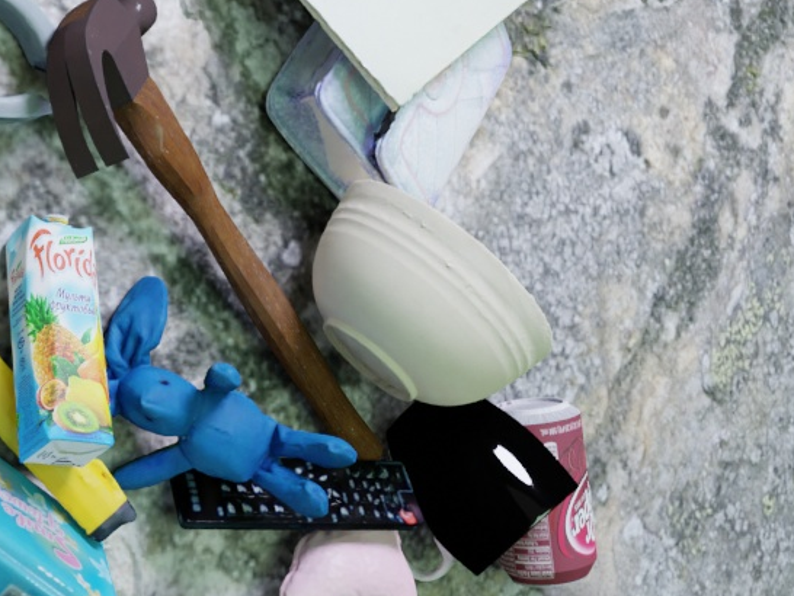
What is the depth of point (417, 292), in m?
0.730
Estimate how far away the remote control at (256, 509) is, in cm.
76.1
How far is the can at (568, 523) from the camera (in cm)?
87.2
